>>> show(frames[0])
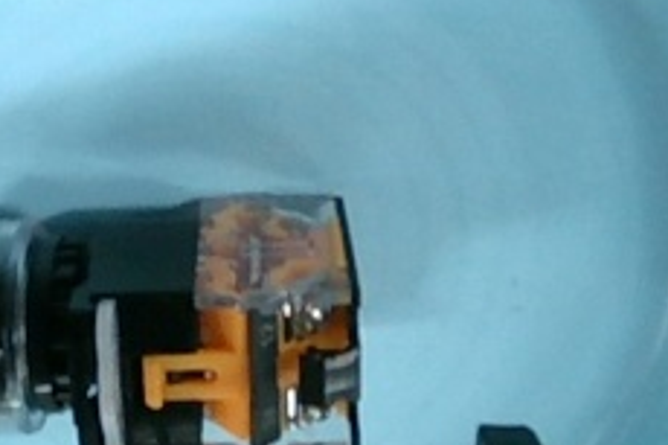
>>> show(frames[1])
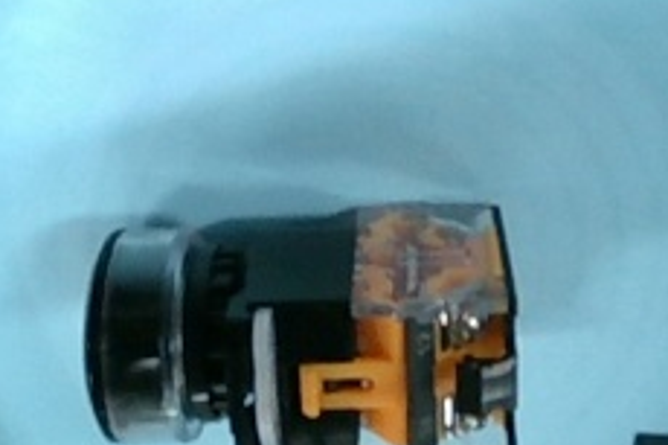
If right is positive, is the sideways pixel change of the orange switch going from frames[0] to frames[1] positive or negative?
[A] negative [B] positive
[B]

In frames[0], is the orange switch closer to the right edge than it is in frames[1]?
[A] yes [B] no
[B]

